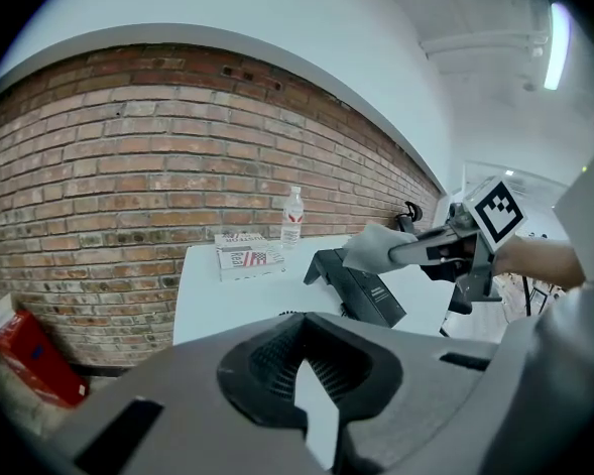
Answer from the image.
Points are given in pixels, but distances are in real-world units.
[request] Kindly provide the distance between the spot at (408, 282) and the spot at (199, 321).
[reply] Estimated: 0.557 meters.
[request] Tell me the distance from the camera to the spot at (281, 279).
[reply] Close to 0.370 meters.
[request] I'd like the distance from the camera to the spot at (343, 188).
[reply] I'd estimate 0.772 meters.
